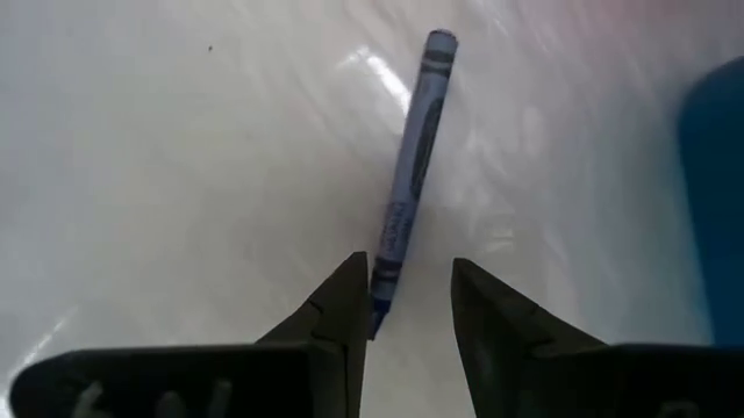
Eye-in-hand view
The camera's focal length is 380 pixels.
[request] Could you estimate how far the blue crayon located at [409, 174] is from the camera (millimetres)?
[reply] Maybe 107 millimetres.
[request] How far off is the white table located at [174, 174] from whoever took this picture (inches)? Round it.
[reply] The camera is 4 inches from the white table located at [174, 174].
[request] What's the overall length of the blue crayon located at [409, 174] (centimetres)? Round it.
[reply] It's 9 centimetres long.
